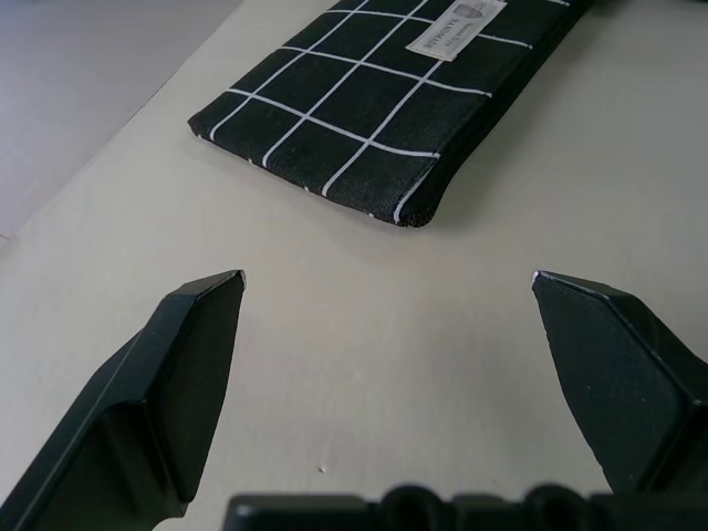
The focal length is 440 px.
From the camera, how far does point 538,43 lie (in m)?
0.194

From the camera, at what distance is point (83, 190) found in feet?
0.686

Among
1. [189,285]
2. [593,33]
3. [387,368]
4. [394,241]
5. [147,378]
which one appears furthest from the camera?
[593,33]

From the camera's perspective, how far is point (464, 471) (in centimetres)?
11.1

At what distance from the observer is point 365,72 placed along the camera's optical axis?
204mm

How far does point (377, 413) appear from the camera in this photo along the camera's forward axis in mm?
126

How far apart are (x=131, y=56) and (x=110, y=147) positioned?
8.7cm

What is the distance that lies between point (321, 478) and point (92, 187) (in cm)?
17.7

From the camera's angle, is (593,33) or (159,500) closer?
(159,500)

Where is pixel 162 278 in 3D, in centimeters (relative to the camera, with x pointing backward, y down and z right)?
(-17.1, 0.5, -7.5)

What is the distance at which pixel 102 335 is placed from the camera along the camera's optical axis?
160 millimetres

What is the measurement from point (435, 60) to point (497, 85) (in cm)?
3.5

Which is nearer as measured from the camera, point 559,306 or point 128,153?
point 559,306

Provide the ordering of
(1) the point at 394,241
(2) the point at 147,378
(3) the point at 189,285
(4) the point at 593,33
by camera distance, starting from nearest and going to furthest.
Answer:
(2) the point at 147,378, (3) the point at 189,285, (1) the point at 394,241, (4) the point at 593,33

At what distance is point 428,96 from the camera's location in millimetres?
186

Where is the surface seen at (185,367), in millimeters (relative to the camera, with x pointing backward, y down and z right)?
(-68, 16, -26)

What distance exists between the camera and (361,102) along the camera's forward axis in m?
0.193

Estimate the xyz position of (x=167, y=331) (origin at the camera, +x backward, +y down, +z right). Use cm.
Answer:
(-6.8, 1.0, -2.9)

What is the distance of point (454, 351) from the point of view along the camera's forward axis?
0.130 meters

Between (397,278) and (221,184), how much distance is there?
0.312ft

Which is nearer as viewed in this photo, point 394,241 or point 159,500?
point 159,500

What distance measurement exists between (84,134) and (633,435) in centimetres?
26.9
